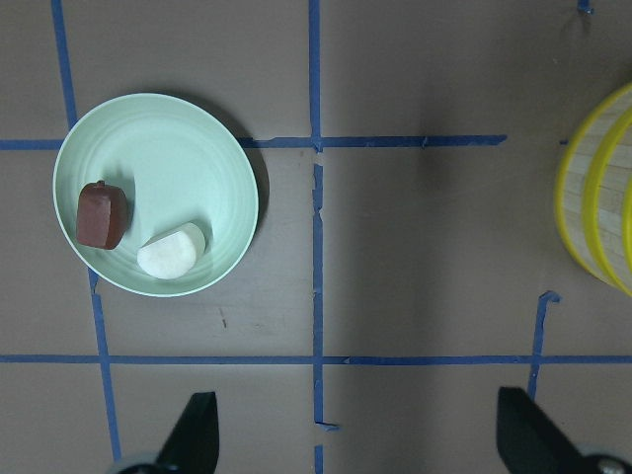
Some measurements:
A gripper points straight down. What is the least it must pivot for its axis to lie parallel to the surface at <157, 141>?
~88 deg
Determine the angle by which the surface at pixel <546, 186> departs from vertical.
~90 deg
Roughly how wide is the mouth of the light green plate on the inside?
~18.8 cm
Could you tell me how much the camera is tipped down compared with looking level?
~75 deg
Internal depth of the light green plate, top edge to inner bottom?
~2.3 cm
